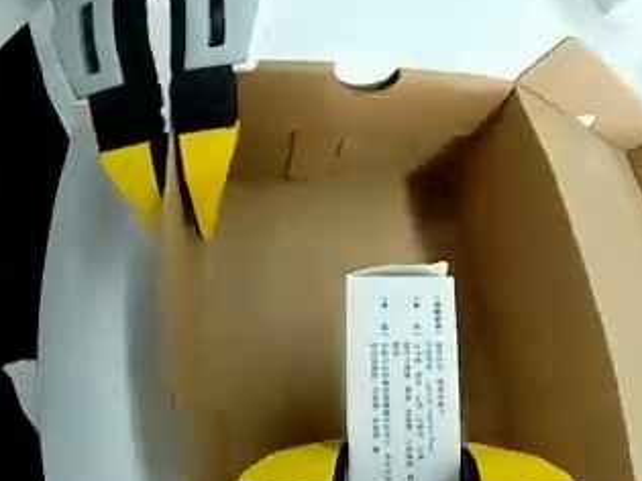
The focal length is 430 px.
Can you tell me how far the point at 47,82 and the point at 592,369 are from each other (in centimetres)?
36.2

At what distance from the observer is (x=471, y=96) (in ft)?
0.62

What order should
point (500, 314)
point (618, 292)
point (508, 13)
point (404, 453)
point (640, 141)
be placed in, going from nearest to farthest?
1. point (404, 453)
2. point (618, 292)
3. point (500, 314)
4. point (640, 141)
5. point (508, 13)

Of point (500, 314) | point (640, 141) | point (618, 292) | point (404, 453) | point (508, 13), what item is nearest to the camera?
point (404, 453)

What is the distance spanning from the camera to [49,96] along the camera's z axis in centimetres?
24.3

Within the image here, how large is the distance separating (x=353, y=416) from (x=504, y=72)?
344mm

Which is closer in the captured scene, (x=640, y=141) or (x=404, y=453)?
(x=404, y=453)

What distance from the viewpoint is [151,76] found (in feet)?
0.48

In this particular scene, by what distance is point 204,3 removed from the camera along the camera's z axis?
125 mm

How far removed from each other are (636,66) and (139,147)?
602 millimetres

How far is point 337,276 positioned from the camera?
8.89 inches

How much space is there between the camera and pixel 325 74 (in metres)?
0.17

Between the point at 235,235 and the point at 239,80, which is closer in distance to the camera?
the point at 239,80

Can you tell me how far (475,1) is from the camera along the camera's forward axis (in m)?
0.38

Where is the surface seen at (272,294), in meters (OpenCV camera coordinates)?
(-0.025, 0.027, 0.215)

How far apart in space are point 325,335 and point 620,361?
0.455 feet

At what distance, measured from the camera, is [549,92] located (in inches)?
7.69

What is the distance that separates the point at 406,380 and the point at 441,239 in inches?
6.29

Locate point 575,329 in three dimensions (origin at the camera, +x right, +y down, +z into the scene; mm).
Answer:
(104, 37, 152)

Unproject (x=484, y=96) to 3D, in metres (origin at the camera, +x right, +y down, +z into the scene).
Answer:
(0.077, -0.071, 0.189)

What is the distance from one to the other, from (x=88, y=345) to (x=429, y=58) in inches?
12.39

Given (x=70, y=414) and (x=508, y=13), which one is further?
(x=508, y=13)

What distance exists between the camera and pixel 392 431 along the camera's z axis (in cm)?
9.4
